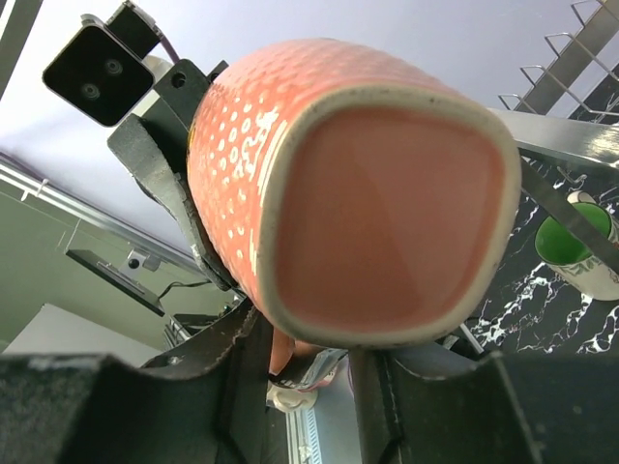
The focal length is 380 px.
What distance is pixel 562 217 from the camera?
371 mm

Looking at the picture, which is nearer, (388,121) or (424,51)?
(388,121)

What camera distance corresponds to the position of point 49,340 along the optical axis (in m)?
2.168

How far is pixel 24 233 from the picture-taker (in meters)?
2.112

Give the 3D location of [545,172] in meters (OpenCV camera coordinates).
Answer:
(0.464, -0.127, 0.748)

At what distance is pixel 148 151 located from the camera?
184mm

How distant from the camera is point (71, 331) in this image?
226.1cm

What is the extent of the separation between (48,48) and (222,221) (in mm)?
809

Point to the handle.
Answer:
[280, 352]

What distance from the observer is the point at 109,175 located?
774mm

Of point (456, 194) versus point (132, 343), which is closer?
point (456, 194)

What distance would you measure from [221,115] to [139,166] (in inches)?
4.08

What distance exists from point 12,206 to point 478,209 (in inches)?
102.32

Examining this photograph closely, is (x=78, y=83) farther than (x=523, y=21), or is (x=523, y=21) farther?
(x=523, y=21)

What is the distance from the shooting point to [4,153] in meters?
0.731

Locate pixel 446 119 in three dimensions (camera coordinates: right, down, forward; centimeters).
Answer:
(2.3, -2.1, 6.6)

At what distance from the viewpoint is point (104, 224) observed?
2.584 feet

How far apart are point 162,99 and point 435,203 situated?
0.537ft
